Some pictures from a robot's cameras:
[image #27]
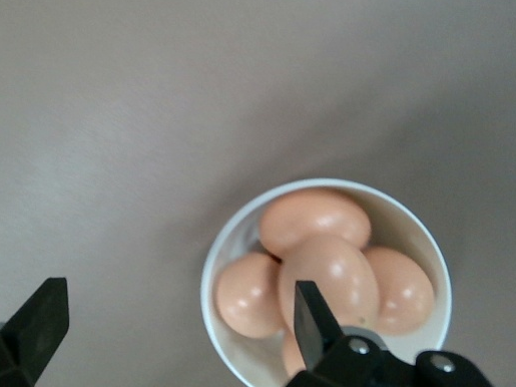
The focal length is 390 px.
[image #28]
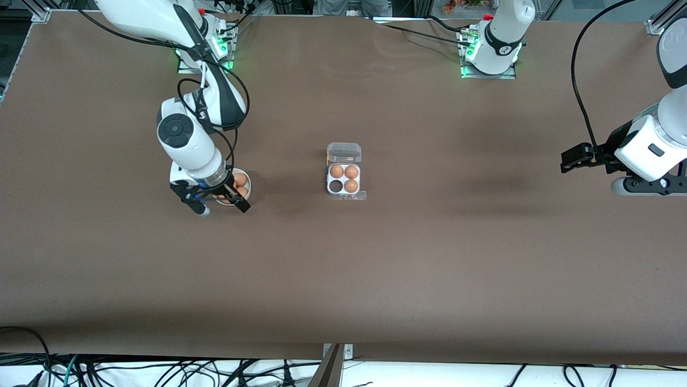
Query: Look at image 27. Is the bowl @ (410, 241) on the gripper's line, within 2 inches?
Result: Nope.
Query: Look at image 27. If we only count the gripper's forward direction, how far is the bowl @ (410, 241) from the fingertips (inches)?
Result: 1.3 inches.
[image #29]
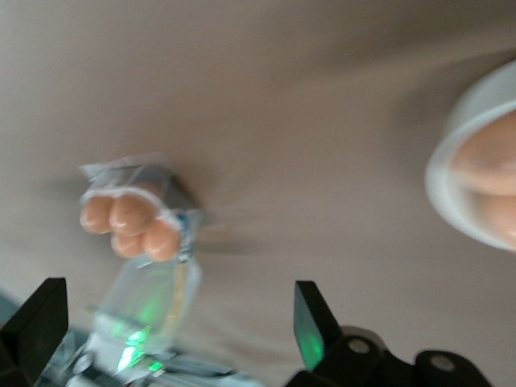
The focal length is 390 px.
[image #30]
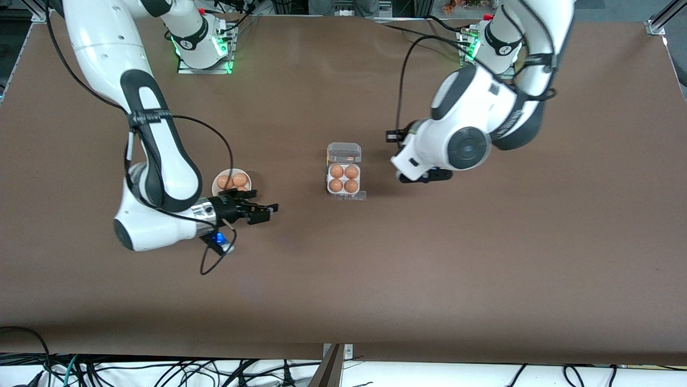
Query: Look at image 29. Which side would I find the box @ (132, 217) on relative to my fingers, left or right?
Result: Left.
